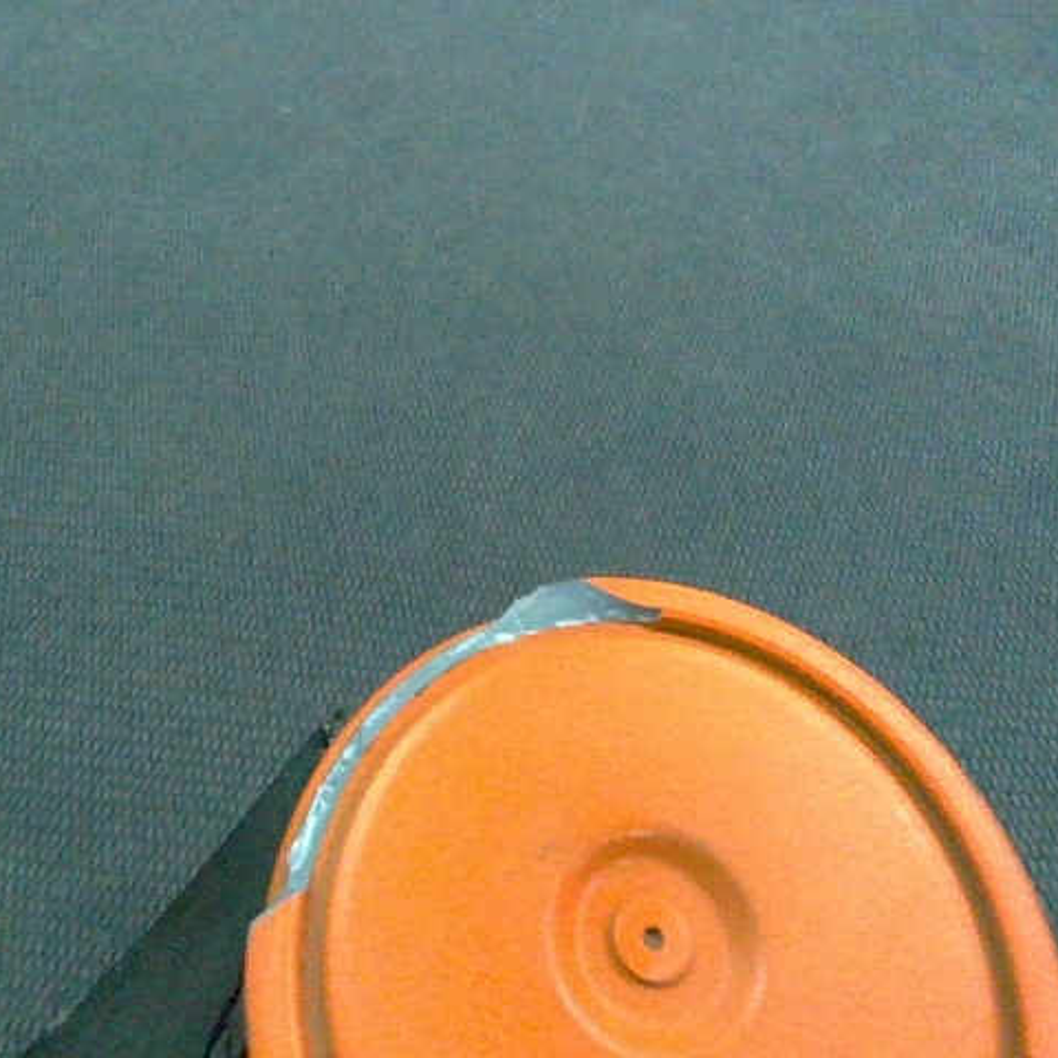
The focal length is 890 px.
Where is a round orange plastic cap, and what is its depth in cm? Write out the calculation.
Position in the image: (668, 847)
Endpoints: (292, 817), (995, 817)
Size in the image = 995 − 292 = 703 px
Actual size ≈ 5.0 cm
Distance = focal length × actual size / size in the image = 890 × 5.0 / 703 = 6.3 cm
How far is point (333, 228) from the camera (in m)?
0.21
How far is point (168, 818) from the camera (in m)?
0.13
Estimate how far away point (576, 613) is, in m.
0.07
